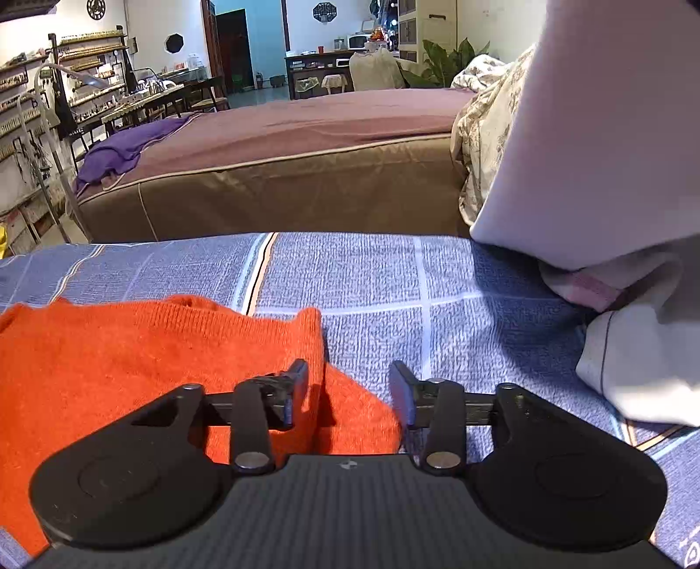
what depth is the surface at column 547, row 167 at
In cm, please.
13.4cm
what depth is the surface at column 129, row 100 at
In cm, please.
212.7cm
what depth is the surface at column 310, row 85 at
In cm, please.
362.9cm
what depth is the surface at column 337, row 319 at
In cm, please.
24.7cm
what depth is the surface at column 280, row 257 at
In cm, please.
29.7cm
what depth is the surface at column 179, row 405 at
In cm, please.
7.5cm
